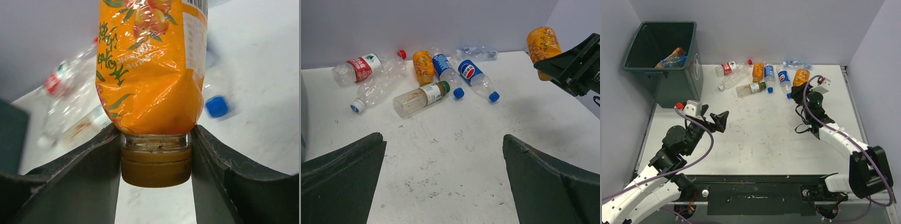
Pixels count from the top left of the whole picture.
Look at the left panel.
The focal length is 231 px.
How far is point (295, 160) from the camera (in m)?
0.266
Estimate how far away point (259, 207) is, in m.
0.052
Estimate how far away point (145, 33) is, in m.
0.107
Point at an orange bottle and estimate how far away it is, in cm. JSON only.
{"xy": [150, 53], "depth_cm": 10.6}
